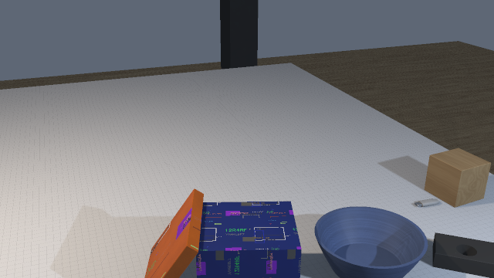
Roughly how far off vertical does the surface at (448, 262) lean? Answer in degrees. about 0 deg
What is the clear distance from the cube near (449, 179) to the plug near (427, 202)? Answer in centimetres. about 1.0 cm
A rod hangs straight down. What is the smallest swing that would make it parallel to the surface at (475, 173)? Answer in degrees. about 0 deg
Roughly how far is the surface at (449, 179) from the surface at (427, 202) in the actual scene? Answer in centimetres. about 4.4 cm
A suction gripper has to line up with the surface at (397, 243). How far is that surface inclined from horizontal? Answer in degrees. about 62 deg
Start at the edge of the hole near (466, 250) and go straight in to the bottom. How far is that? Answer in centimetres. about 1.2 cm
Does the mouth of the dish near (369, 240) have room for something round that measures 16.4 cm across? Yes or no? no
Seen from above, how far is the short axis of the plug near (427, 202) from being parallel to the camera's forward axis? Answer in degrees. about 17 deg
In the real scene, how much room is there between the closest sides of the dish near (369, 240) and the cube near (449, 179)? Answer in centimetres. about 13.5 cm
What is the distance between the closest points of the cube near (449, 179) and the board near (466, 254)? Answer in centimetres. about 10.3 cm
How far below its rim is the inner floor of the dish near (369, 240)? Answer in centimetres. about 3.8 cm
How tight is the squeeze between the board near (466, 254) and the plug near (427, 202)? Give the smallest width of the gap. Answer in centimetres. about 8.8 cm
